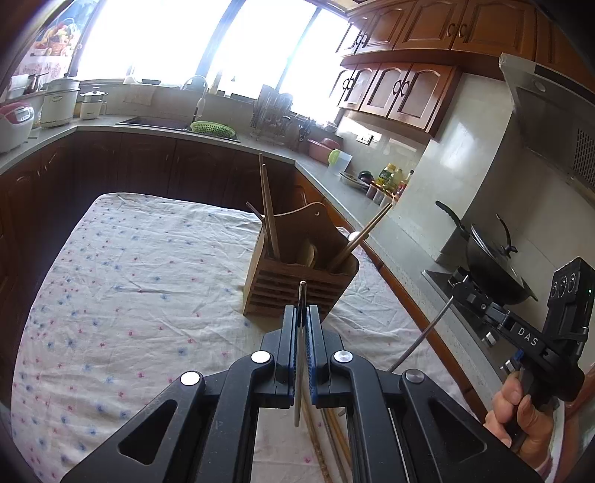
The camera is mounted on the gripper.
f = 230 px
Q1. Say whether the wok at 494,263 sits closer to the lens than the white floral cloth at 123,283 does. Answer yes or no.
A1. No.

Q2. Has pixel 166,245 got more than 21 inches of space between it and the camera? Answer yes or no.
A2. No.

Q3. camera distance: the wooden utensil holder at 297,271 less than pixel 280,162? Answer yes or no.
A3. Yes.

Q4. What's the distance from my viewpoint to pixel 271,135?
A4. Approximately 1618 millimetres.

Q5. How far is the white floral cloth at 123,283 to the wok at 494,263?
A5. Approximately 901 millimetres.

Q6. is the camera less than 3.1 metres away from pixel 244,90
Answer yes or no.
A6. Yes.

